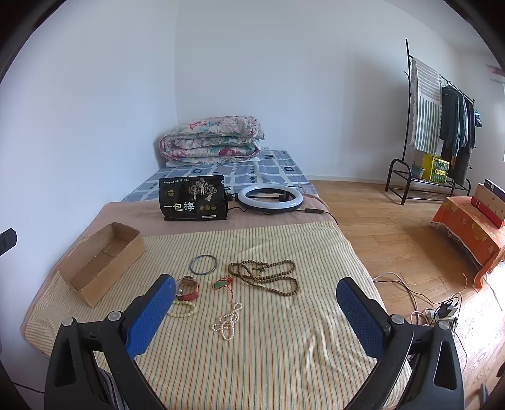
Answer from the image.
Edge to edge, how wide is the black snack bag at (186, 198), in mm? approx. 147 mm
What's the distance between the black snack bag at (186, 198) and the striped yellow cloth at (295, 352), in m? approx. 0.545 m
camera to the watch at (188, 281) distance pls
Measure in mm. approx. 395 mm
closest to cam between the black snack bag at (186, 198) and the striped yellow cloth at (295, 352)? the striped yellow cloth
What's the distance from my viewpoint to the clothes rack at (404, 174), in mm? approx. 1456 mm
